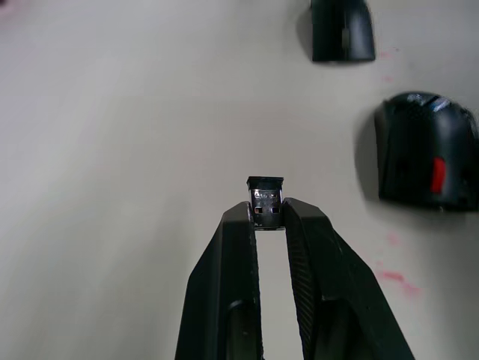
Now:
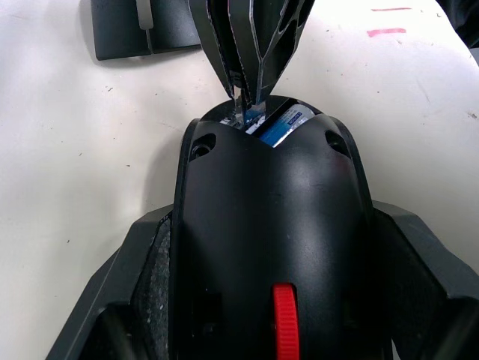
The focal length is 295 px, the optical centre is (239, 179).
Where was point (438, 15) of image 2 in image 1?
out of view
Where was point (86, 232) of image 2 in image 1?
[327, 124]
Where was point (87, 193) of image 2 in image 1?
[325, 109]
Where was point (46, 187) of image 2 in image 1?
[304, 104]
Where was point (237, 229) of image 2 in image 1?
[410, 122]
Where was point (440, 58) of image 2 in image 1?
out of view
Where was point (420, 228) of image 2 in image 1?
on the gripper
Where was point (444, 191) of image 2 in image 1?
out of view
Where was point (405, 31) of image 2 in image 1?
out of view
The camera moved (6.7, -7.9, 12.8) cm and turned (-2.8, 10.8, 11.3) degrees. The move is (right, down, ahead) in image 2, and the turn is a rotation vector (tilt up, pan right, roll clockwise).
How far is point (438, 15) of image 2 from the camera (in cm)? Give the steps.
In image 1: out of view, so can't triangulate
Estimated depth: about 16.8 cm
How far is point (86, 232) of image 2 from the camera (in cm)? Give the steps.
In image 1: (327, 124)
Lens distortion: small
Without the rotation = (327, 124) rotated by (2.8, -10.8, -11.3) degrees = (257, 101)
Disparity in x = 257 - 86 = 171 px
Pixels from centre = 257 - 239 = 18 px
Depth = (focal length * move right - pixels from centre * move ahead) / disparity = (295 * 6.7 - 18 * 12.8) / 171 = (1976.5 - 230.4) / 171 = 1746.1 / 171 = 10.2 cm
